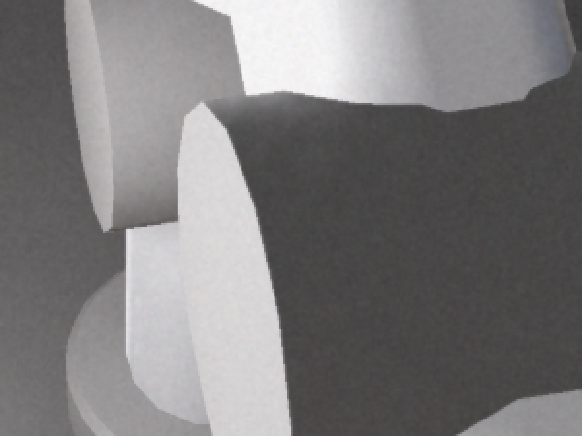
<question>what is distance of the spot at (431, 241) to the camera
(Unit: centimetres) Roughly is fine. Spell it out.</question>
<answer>Twenty-seven centimetres.</answer>
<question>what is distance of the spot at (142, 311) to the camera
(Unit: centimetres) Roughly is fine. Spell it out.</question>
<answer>Fifty-five centimetres.</answer>
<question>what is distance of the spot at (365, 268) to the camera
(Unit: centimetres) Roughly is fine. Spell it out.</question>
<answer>Twenty-six centimetres.</answer>
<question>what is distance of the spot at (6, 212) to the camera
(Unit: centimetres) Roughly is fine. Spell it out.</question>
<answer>Seventy centimetres.</answer>
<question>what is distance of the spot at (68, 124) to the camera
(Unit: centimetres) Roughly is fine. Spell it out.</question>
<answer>Seventy-four centimetres.</answer>
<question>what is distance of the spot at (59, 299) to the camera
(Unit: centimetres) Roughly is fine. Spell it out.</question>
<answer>Sixty-six centimetres.</answer>
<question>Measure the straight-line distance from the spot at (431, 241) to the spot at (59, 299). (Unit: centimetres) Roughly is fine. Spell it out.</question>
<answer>Forty-two centimetres.</answer>
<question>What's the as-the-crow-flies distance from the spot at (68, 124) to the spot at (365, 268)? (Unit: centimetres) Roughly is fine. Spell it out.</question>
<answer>Fifty centimetres.</answer>
